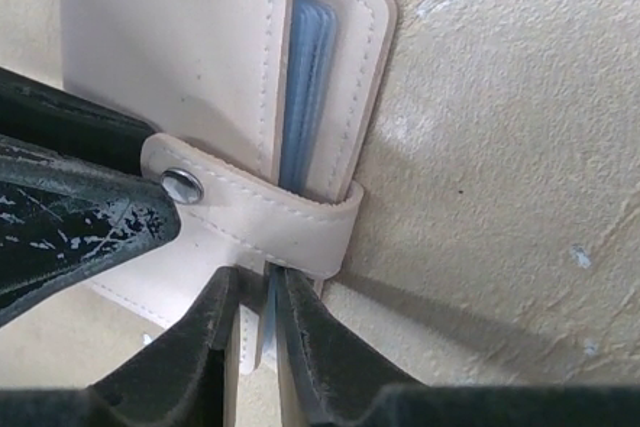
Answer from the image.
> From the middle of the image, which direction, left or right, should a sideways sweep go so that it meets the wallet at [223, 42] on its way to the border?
Left
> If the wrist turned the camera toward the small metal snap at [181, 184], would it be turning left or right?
Left
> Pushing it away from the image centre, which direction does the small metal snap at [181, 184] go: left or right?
Left
